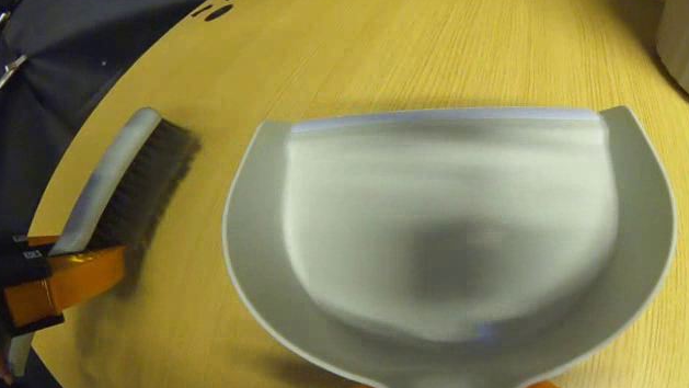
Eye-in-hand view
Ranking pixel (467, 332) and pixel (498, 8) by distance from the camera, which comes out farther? Pixel (498, 8).
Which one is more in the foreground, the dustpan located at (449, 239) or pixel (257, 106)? The dustpan located at (449, 239).
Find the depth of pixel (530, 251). 0.139 meters.
